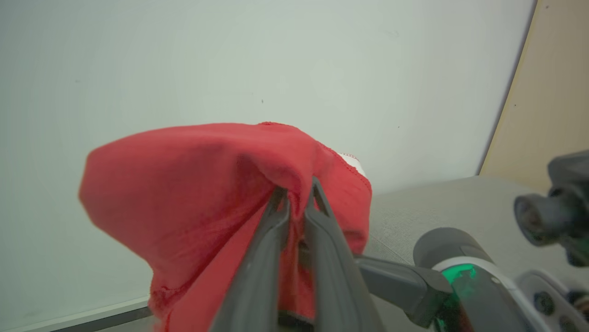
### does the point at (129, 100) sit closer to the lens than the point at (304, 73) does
Yes.

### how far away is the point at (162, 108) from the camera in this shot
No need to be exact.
46 centimetres.

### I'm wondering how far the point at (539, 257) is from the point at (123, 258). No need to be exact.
99 centimetres.

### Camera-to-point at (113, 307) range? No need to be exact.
56 centimetres.

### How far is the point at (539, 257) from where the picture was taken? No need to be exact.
48 centimetres.

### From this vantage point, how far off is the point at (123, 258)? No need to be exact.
53 centimetres.

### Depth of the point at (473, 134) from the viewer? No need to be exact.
113 centimetres.

